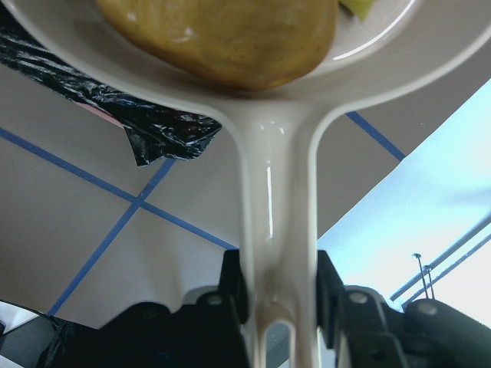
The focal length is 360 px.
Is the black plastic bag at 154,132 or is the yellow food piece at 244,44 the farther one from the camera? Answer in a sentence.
The black plastic bag, it's more distant.
